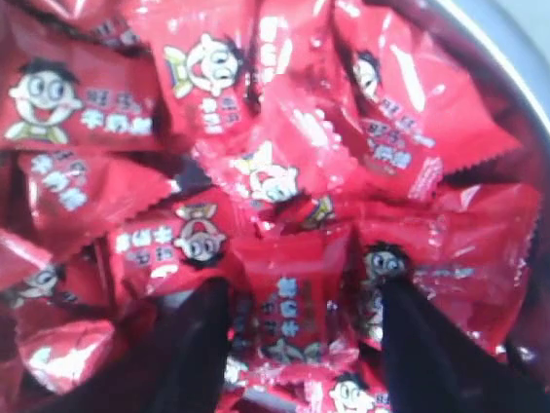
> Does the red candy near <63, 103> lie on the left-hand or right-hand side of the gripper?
left
